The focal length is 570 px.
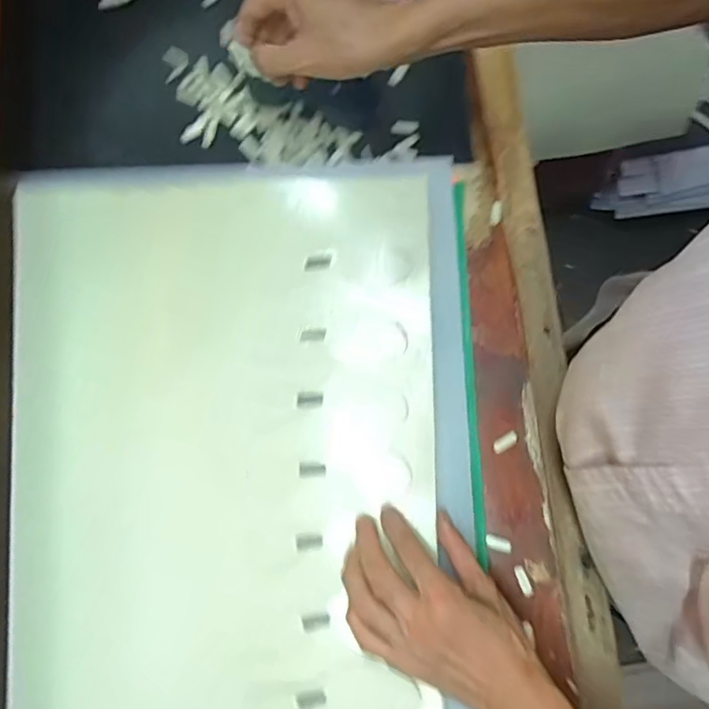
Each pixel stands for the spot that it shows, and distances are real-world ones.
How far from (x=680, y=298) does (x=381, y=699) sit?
0.36m

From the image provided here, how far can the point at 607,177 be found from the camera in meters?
1.30

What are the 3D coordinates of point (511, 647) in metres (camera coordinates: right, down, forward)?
(0.108, 0.202, 0.394)

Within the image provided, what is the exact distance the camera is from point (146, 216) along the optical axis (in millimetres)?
502

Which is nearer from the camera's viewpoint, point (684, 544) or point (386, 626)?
point (684, 544)

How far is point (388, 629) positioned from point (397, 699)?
79 millimetres

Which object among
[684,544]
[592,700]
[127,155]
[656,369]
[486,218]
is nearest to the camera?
[656,369]

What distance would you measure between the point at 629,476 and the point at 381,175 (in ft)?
1.09

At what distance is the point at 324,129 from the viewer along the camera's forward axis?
573mm

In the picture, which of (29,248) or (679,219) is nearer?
(29,248)

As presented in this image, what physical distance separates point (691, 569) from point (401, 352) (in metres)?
0.25

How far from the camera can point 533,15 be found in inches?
15.29

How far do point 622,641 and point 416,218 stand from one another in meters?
0.38

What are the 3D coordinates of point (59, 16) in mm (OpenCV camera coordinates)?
(-325, -372, 626)

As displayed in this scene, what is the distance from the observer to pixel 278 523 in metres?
0.46

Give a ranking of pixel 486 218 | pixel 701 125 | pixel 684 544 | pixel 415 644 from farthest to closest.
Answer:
1. pixel 701 125
2. pixel 486 218
3. pixel 415 644
4. pixel 684 544

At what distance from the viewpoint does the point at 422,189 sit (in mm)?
515

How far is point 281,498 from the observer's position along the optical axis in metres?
0.46

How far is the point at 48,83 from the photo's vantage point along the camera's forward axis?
0.62 m

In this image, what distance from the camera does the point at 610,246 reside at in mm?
1487

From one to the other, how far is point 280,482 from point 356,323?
0.483 ft

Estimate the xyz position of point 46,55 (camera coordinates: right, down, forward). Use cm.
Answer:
(-33.6, -32.6, 62.0)

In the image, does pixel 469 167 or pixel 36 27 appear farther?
pixel 36 27
